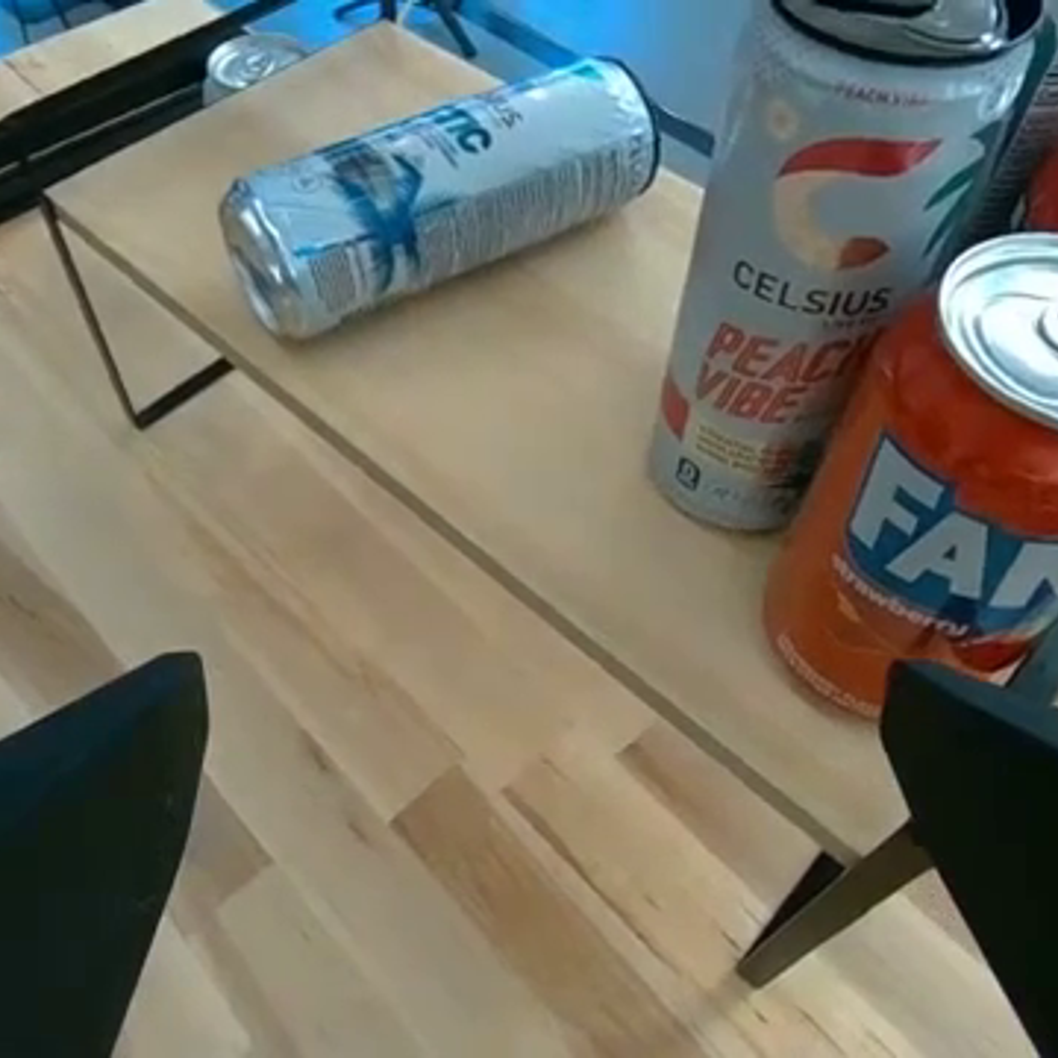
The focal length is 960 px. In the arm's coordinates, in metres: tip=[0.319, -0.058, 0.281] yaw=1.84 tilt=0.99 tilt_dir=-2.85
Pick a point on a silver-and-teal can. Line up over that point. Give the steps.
Silver-and-teal can: pixel (439, 192)
Going straight down, the gripper lands at: (537, 1056)
Offset right in the picture: about -0.029 m
Offset up in the picture: about 0.232 m
Picture right, in the arm's axes = (cos(yaw), sin(yaw)) = (cos(1.84), sin(1.84)) = (-0.266, 0.964)
Picture up, in the arm's axes = (-sin(yaw), cos(yaw)) = (-0.964, -0.266)
Move = offset right * picture right + offset up * picture up = -0.029 * (-0.266, 0.964) + 0.232 * (-0.964, -0.266) = (-0.216, -0.090) m
New position = tip + move = (0.319, -0.058) + (-0.216, -0.090) = (0.103, -0.148) m
Length of the move = sqrt((-0.216)^2 + (-0.090)^2) = 0.234 m
Lined up before the move (within 0.02 m)? 0.234 >= 0.02, so no
